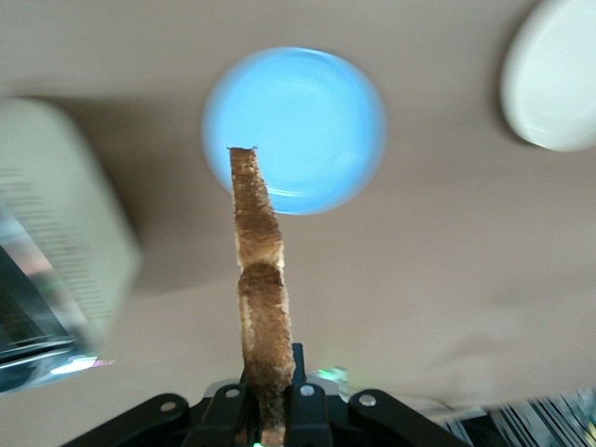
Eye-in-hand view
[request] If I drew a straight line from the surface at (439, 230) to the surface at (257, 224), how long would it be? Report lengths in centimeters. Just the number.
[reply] 47
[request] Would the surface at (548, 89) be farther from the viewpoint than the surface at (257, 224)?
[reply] Yes
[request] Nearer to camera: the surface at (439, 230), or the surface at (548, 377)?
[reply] surface at (439, 230)
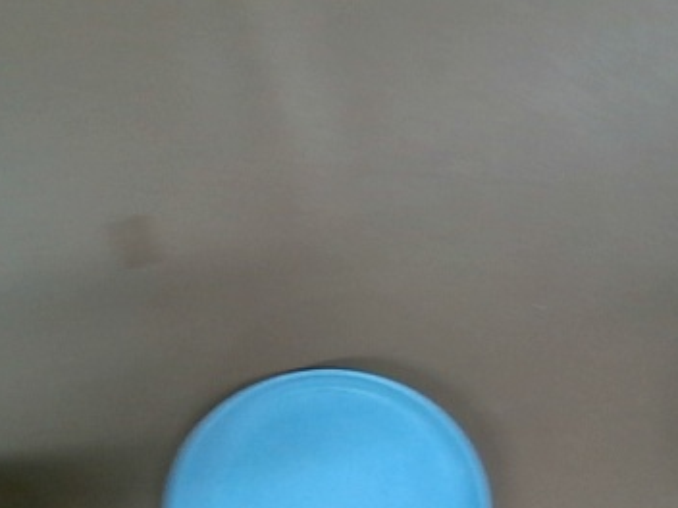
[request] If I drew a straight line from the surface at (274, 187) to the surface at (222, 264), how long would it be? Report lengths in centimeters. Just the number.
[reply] 6
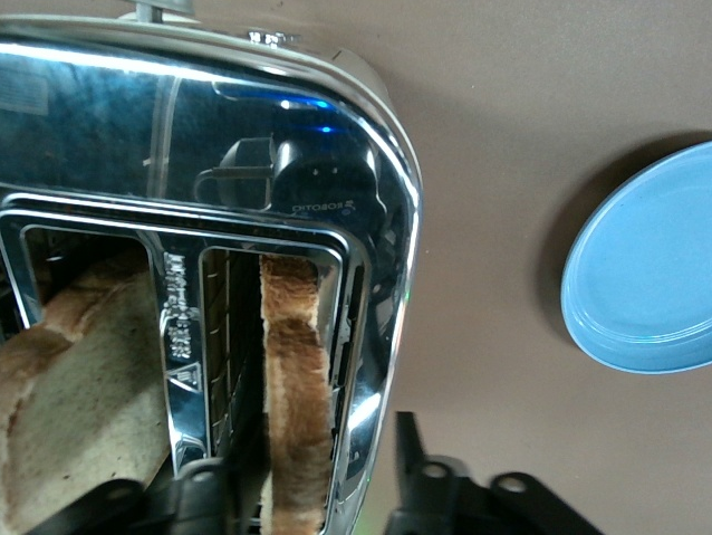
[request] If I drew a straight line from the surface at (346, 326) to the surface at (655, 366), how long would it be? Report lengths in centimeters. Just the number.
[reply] 35
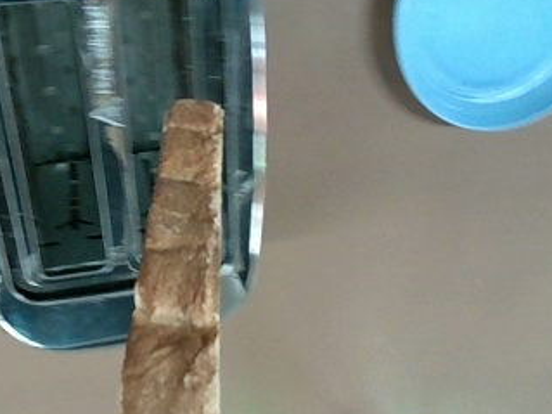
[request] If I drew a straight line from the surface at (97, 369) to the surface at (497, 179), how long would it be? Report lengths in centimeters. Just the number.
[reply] 40
